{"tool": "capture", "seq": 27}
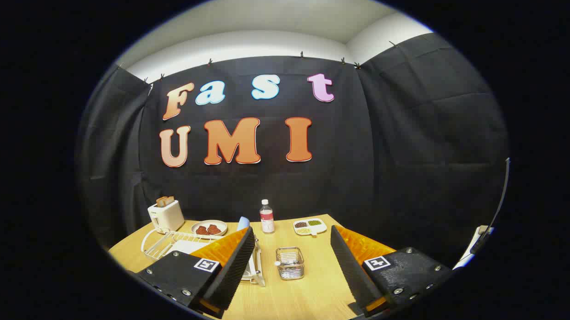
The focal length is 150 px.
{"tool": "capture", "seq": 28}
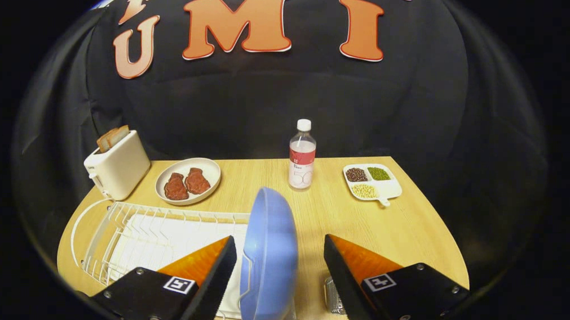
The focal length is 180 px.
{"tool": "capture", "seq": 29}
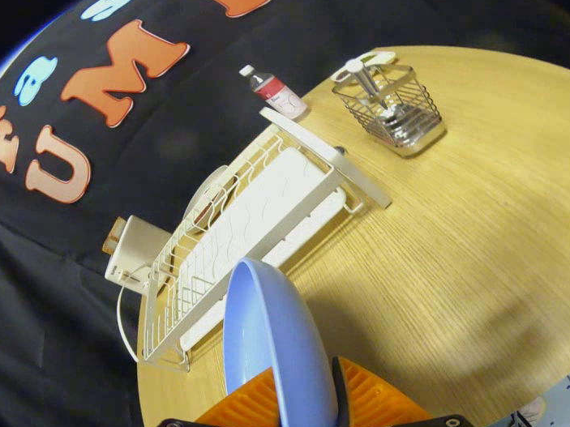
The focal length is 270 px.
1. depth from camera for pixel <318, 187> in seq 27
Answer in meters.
0.878 m
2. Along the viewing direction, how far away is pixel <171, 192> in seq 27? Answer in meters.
0.796 m
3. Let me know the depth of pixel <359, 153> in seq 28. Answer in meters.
0.658 m
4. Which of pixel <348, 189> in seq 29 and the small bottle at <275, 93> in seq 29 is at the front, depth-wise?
pixel <348, 189> in seq 29
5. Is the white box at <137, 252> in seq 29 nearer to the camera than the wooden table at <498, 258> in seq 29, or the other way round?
the wooden table
